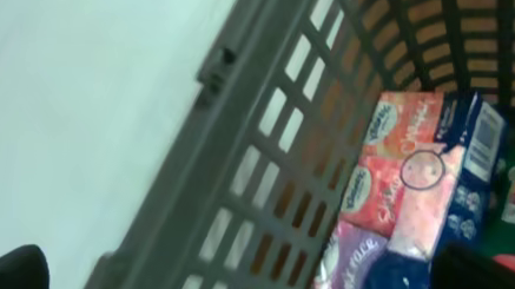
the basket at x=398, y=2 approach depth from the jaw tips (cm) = 20.8
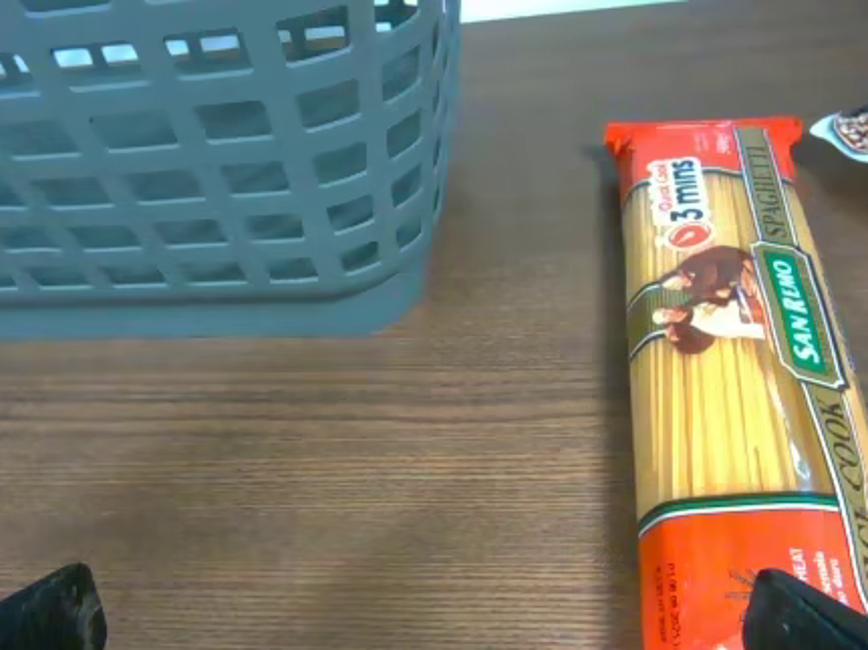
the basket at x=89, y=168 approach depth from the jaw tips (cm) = 16.6
